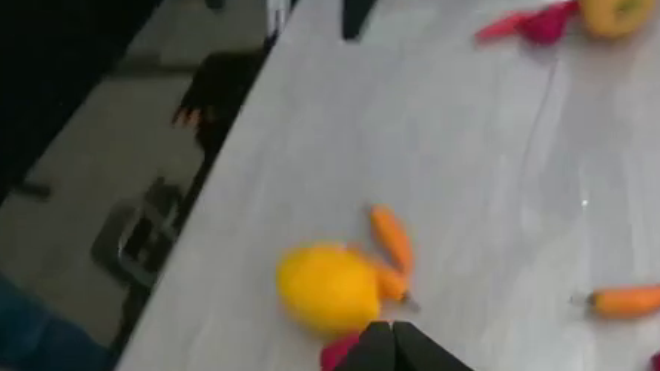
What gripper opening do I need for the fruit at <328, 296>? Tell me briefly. 5.5cm or so.
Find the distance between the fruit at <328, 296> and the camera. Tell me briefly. The depth is 26.5cm.
